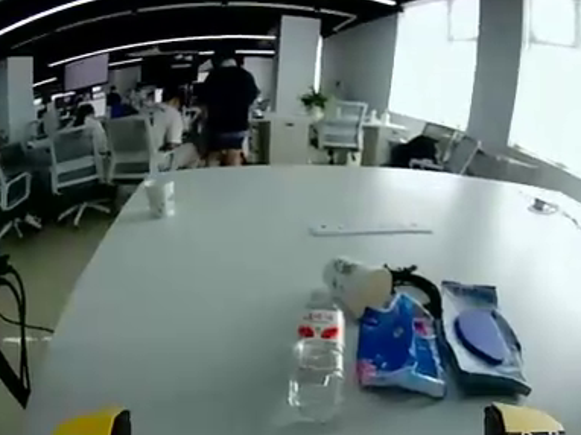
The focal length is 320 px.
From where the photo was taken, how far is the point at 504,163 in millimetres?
2154

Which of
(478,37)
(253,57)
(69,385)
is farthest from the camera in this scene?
(253,57)

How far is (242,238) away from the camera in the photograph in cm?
62.1

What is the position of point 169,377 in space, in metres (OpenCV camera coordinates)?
(-0.133, 0.168, 0.299)

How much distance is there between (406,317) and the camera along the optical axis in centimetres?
36.0

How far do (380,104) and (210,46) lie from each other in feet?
11.015

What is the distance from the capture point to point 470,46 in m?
2.814

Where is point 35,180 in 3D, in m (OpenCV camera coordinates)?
(-2.275, -0.461, 2.228)

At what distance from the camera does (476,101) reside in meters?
2.806

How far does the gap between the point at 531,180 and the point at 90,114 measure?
3.752 meters

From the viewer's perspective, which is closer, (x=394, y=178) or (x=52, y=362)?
(x=52, y=362)

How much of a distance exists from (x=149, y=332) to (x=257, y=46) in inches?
250.39

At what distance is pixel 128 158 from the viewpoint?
2.212m

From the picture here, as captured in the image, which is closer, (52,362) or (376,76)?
(52,362)

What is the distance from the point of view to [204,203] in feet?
2.605

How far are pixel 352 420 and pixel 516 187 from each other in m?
1.576

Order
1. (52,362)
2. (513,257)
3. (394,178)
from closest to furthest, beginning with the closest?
(52,362), (513,257), (394,178)

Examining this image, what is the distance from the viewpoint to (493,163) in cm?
228.6

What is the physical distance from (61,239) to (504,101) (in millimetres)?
4109

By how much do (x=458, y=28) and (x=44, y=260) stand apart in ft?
15.255

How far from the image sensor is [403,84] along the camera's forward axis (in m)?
4.056

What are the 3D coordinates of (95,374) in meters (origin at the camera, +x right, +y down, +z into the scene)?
(-0.228, 0.168, 0.287)

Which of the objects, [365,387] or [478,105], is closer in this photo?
[365,387]
